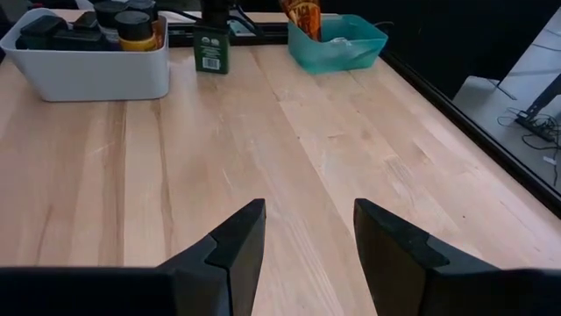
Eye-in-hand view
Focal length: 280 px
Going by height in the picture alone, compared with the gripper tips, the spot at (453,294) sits lower.
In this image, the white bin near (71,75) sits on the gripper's left.
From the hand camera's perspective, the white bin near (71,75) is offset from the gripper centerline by 2.8 cm up.
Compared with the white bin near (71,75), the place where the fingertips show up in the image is lower.
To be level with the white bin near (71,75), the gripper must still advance 30.3 cm.
